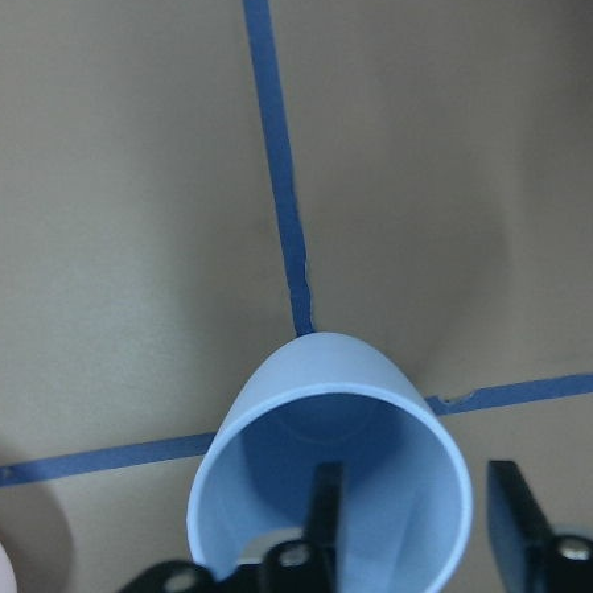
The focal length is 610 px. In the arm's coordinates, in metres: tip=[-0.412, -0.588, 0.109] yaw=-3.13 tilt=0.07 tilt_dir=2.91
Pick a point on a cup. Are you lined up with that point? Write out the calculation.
Cup: at (404, 536)
Where the gripper would land: (380, 377)
Error right in the image ~ 0.001 m
Error up in the image ~ -0.032 m
Image right, in the arm's axes = (cos(yaw), sin(yaw)) = (cos(-3.13), sin(-3.13)) = (-1.000, -0.012)
Image up, in the arm's axes = (-sin(yaw), cos(yaw)) = (0.012, -1.000)
Move = error right * image right + error up * image up = 0.001 * (-1.000, -0.012) + (-0.032) * (0.012, -1.000) = (-0.001, 0.032) m
New position = tip + move = (-0.412, -0.588) + (-0.001, 0.032) = (-0.413, -0.556) m
Length of the move = sqrt((-0.001)**2 + 0.032**2) = 0.032 m
Lined up (within 0.02 m)? 0.032 >= 0.02, so no
